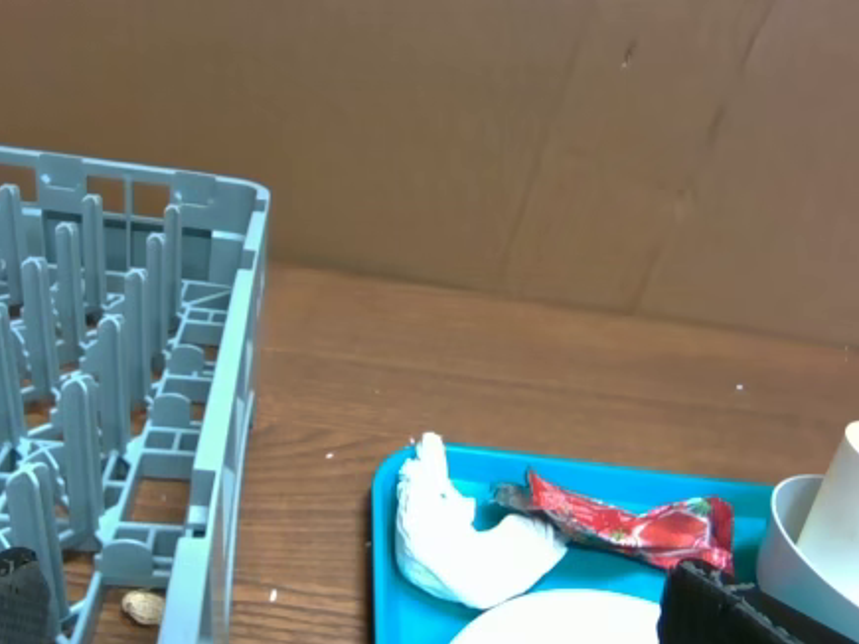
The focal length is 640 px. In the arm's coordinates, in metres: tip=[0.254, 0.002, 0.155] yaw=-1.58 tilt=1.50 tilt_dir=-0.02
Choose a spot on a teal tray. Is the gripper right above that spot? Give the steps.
Teal tray: at (419, 621)
Spot straight below the gripper: below the image
Error right in the image ~ 0.057 m
Error up in the image ~ 0.125 m
Image right, in the arm's axes = (cos(yaw), sin(yaw)) = (cos(-1.58), sin(-1.58)) = (-0.009, -1.000)
Image up, in the arm's axes = (-sin(yaw), cos(yaw)) = (1.000, -0.009)
Move = error right * image right + error up * image up = 0.057 * (-0.009, -1.000) + 0.125 * (1.000, -0.009) = (0.124, -0.058) m
Target = tip + move = (0.254, 0.002) + (0.124, -0.058) = (0.378, -0.056) m
Length of the move = sqrt(0.124**2 + (-0.058)**2) = 0.137 m
Lined up (within 0.02 m)? 0.137 >= 0.02, so no
